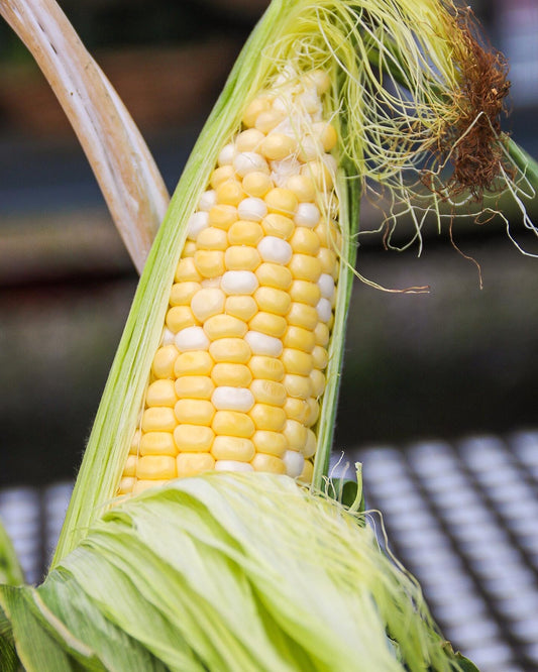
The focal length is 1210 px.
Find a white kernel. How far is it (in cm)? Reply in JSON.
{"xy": [232, 399], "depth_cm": 26.4}
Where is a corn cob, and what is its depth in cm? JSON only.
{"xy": [248, 303], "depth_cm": 27.1}
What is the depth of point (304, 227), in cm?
28.0
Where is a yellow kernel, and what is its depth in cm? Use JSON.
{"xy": [232, 448], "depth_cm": 26.0}
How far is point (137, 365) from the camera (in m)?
0.273
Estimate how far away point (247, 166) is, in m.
0.281
